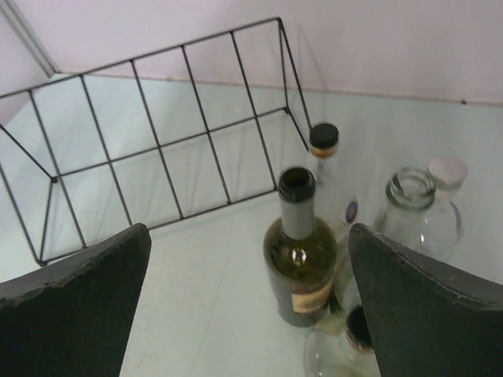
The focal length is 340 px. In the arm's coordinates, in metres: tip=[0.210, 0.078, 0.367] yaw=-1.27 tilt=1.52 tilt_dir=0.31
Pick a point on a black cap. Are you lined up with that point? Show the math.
Black cap: pixel (323, 137)
Where the gripper would land, going straight down: (290, 366)
Error right in the picture ≈ 0.056 m
Error up in the picture ≈ 0.156 m
Picture right, in the arm's axes = (cos(yaw), sin(yaw)) = (cos(-1.27), sin(-1.27)) = (0.296, -0.955)
Picture up, in the arm's axes = (-sin(yaw), cos(yaw)) = (0.955, 0.296)
Move = error right × picture right + error up × picture up = 0.056 × (0.296, -0.955) + 0.156 × (0.955, 0.296) = (0.166, -0.007) m
Goal = tip + move = (0.210, 0.078) + (0.166, -0.007) = (0.376, 0.071) m
Distance to move = √(0.166² + (-0.007)²) = 0.166 m
Lined up (within 0.02 m)? 0.166 ≥ 0.02, so no
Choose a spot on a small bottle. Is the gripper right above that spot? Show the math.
Small bottle: pixel (337, 207)
Where the gripper would land, going straight down: (290, 366)
Error right in the picture ≈ 0.071 m
Error up in the picture ≈ 0.137 m
Picture right, in the arm's axes = (cos(yaw), sin(yaw)) = (cos(-1.27), sin(-1.27)) = (0.296, -0.955)
Picture up, in the arm's axes = (-sin(yaw), cos(yaw)) = (0.955, 0.296)
Move = error right × picture right + error up × picture up = 0.071 × (0.296, -0.955) + 0.137 × (0.955, 0.296) = (0.152, -0.027) m
Goal = tip + move = (0.210, 0.078) + (0.152, -0.027) = (0.362, 0.051) m
Distance to move = √(0.152² + (-0.027)²) = 0.154 m
Lined up (within 0.02 m)? 0.154 ≥ 0.02, so no
